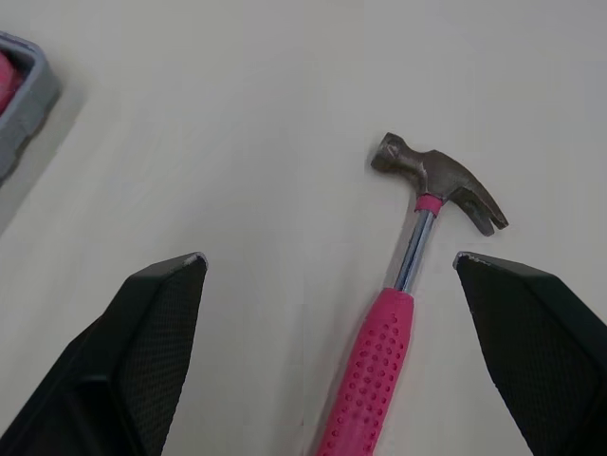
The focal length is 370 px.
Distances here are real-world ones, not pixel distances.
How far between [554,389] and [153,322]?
7.2 cm

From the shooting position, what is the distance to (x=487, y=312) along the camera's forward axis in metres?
0.087

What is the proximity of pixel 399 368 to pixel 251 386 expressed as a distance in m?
0.062

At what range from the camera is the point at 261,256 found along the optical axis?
0.174m

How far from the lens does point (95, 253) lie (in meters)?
0.163

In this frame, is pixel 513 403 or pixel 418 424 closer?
pixel 513 403

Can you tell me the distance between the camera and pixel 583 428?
5.9 cm

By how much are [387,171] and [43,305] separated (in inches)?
6.66

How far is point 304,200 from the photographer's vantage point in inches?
7.31

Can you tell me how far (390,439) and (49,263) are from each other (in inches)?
6.43

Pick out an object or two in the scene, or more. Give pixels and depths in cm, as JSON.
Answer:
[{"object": "hammer", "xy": [379, 367], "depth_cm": 14.8}]

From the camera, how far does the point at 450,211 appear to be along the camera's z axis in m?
0.192

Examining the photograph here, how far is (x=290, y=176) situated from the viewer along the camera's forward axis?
0.189 meters

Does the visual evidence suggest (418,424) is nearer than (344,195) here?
Yes

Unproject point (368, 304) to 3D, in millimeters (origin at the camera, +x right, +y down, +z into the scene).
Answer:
(29, 33, 171)

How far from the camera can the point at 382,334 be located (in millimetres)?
154

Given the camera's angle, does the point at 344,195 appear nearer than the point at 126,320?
No

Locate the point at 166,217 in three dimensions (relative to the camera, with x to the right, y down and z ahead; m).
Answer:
(-0.065, -0.007, 0.173)
